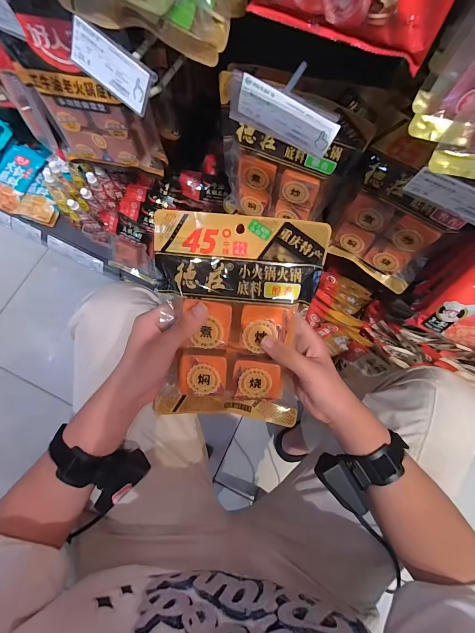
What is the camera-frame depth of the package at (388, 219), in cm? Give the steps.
Opposite edges: (329, 250), (432, 147)
True span across the view ≈ 21.2 cm
Apparent span = √((432 - 329)² + (250 - 147)²) = 146 px
Focal length ≈ 300 px
Distance from the camera = focal length × true span / apparent span = 300 × 21.2 / 146 = 43.6 cm
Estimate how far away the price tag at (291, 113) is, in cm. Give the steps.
Opposite edges: (228, 87), (335, 138)
True span across the view ≈ 11.0 cm
Apparent span = √((335 - 228)² + (138 - 87)²) = 119 px
Distance from the camera = focal length × true span / apparent span = 300 × 11.0 / 119 = 27.7 cm
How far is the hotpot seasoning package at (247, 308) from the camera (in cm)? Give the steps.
Opposite edges: (239, 214), (239, 415)
True span across the view ≈ 23.8 cm
Apparent span = 415 - 214 = 201 px
Distance from the camera = focal length × true span / apparent span = 300 × 23.8 / 201 = 35.5 cm
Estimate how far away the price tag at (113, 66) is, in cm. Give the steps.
Opposite edges: (74, 15), (142, 116)
True span across the view ≈ 12.9 cm
Apparent span = √((142 - 74)² + (116 - 15)²) = 122 px
Distance from the camera = focal length × true span / apparent span = 300 × 12.9 / 122 = 31.7 cm
